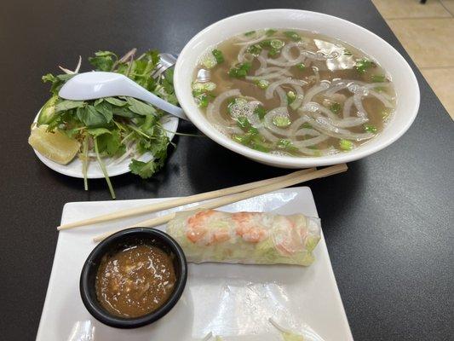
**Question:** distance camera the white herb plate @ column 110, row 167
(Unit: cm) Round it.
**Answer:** 46

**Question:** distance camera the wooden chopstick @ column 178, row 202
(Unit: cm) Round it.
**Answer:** 43

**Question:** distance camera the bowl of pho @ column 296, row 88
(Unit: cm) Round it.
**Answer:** 50

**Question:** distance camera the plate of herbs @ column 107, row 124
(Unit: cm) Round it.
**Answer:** 46

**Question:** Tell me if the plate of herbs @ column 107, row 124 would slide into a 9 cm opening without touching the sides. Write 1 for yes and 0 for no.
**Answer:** 0

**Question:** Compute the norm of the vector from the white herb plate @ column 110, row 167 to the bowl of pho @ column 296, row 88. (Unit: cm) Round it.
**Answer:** 19

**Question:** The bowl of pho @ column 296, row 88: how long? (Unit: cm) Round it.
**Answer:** 23

